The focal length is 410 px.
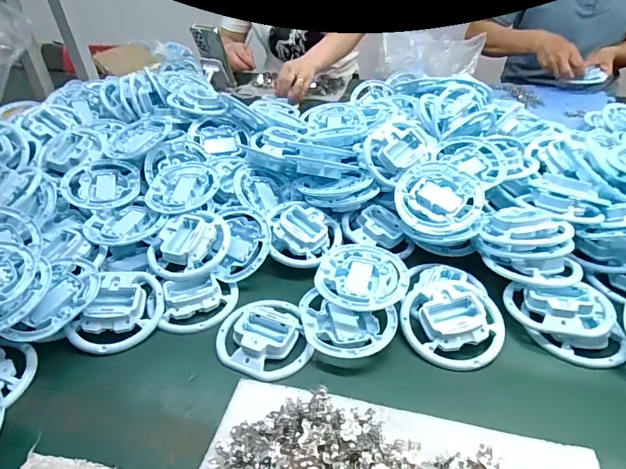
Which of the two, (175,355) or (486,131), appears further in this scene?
(486,131)

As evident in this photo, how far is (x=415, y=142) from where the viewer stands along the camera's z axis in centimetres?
58.3

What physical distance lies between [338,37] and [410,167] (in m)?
0.597

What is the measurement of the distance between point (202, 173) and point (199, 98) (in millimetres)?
172

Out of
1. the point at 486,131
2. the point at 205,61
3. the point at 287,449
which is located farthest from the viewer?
the point at 205,61

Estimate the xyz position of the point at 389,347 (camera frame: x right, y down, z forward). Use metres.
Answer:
(0.081, 0.120, 0.436)

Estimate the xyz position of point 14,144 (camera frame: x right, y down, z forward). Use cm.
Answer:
(-45.8, -13.7, 62.3)

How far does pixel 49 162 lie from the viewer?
24.31 inches

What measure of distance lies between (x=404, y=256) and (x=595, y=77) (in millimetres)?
861

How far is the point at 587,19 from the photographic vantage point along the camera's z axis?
1.163 m

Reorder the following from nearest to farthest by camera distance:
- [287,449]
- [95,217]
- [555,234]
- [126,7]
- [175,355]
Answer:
[287,449]
[175,355]
[555,234]
[95,217]
[126,7]

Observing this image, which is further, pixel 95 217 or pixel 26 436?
pixel 95 217

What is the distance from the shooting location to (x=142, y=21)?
1705 mm

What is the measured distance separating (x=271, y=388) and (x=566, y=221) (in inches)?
15.86

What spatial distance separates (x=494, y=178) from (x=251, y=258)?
1.159ft

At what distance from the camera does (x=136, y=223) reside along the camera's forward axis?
56.1 cm

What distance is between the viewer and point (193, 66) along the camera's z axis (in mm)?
1059

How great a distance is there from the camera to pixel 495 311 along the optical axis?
1.468ft

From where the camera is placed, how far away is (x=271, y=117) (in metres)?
0.756

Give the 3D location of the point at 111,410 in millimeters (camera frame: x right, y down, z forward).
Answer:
(-188, 164, 379)

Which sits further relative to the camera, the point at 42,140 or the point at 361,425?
the point at 42,140

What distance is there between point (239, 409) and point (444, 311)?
0.758 ft

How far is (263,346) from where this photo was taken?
0.416m
